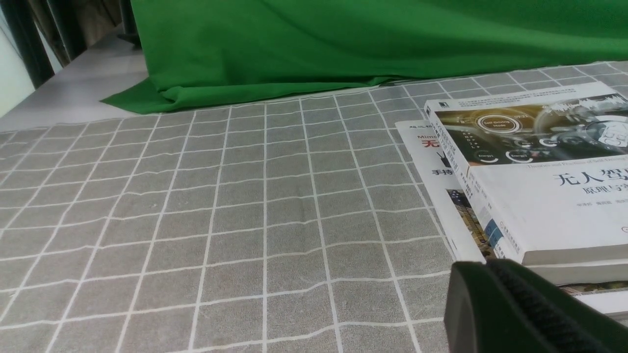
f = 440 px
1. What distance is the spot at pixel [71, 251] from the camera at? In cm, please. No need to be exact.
40
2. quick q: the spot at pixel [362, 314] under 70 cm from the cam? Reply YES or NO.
YES
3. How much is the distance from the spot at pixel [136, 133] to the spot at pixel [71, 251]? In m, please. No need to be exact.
0.23
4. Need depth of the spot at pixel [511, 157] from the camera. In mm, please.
375
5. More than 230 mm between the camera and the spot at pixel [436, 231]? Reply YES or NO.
YES
